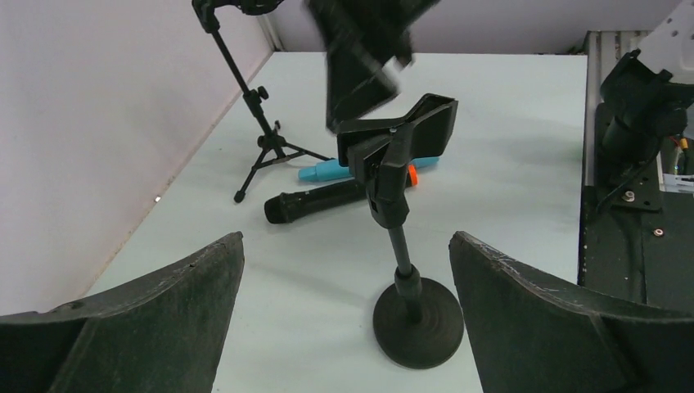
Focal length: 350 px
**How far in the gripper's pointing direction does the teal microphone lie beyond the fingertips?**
0.328m

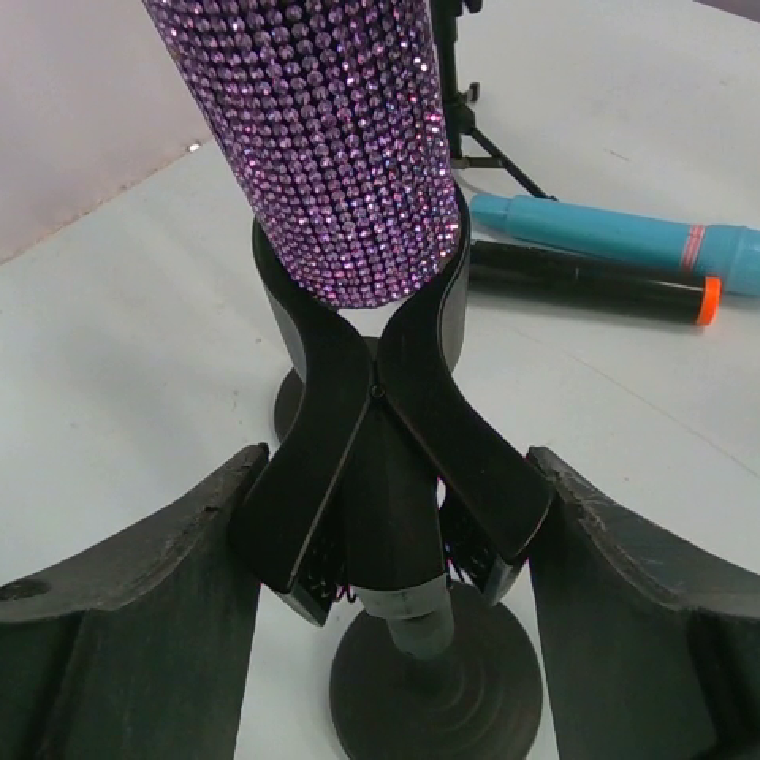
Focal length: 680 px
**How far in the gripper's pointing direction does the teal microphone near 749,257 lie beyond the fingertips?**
0.269m

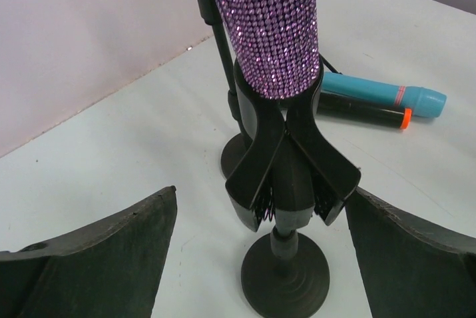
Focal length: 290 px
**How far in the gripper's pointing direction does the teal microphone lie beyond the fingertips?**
0.270m

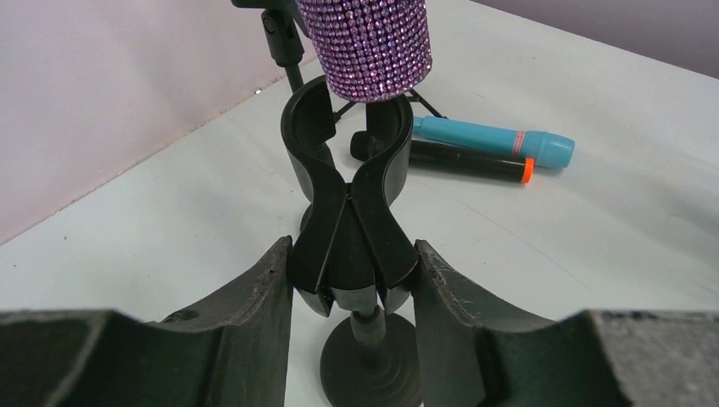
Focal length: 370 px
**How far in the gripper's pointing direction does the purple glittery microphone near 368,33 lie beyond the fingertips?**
0.024m

